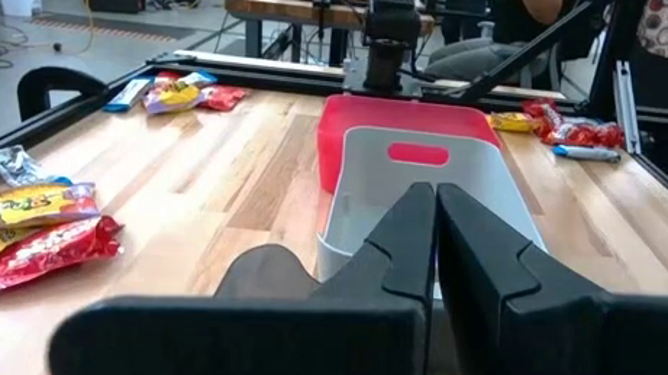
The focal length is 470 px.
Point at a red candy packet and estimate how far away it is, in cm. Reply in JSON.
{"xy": [561, 131], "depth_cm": 67.1}
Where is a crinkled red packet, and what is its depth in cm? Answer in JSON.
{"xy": [78, 242], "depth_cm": 33.5}
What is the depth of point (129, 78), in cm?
68.0
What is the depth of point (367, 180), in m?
0.447
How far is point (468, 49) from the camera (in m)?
2.223
